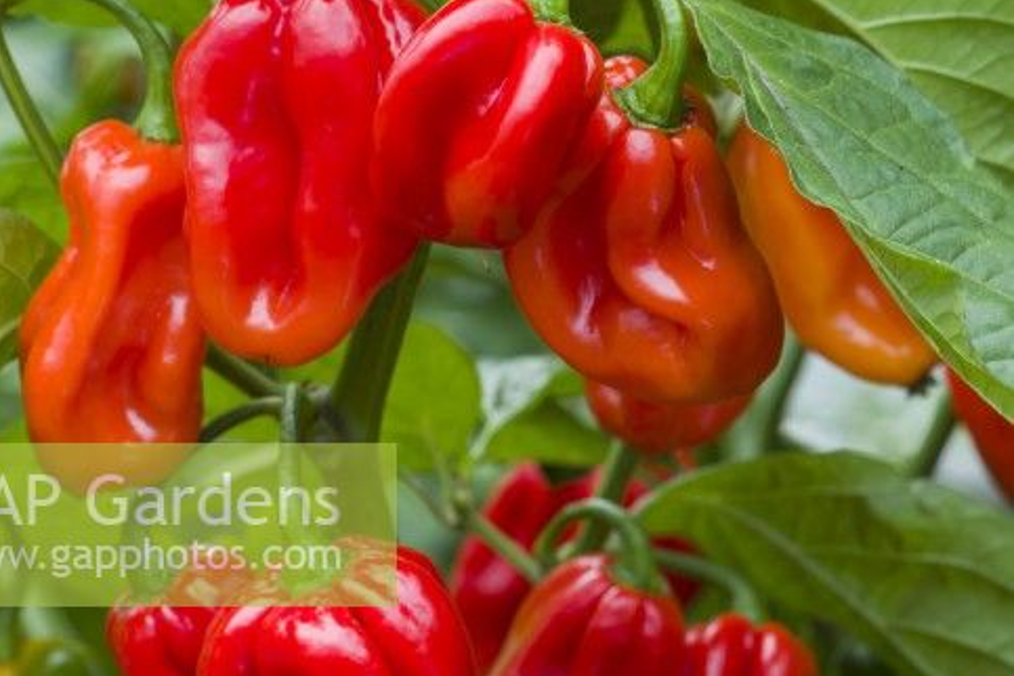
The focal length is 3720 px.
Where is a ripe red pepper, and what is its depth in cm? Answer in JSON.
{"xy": [288, 156], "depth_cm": 45.7}
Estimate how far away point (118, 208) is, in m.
0.476
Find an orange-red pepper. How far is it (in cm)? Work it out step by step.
Position in the image: (824, 273)
Edges: (731, 141), (901, 383)
Span in the image = sqrt((901 - 731)^2 + (383 - 141)^2) = 296 px
Actual span ≈ 4.0 cm
Distance from the camera = focal length * actual span / span in the image = 3720 * 4.0 / 296 = 50.3 cm
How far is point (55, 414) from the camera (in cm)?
47.3
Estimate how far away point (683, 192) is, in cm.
46.2
